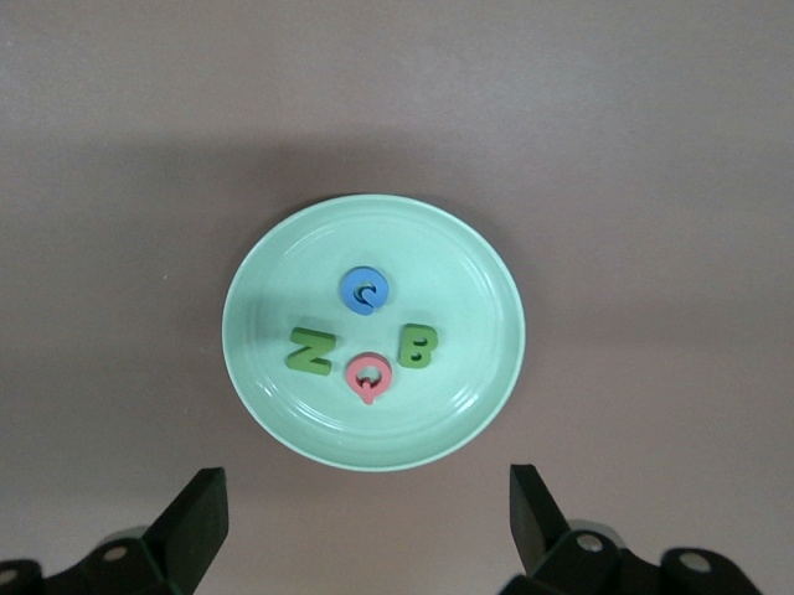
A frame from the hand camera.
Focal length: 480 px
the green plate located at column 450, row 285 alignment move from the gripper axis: Right by 2 inches, then up by 2 inches.
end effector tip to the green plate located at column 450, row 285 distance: 7 inches.
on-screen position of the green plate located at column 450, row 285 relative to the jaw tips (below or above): Above.
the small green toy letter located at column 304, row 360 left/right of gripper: Left.
